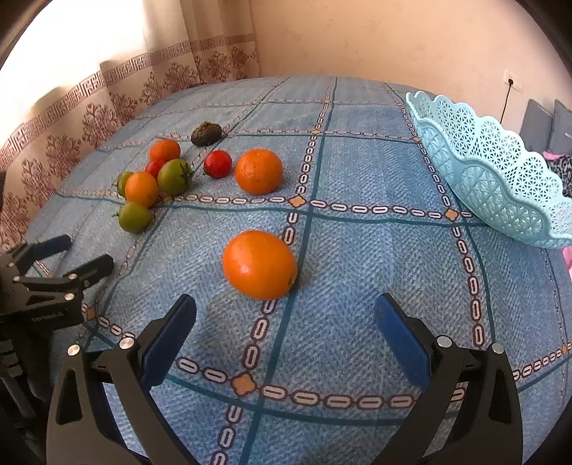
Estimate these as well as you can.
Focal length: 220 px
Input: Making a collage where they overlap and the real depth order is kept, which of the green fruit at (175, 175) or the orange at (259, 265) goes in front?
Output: The orange
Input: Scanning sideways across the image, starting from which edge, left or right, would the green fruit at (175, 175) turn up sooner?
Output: Left
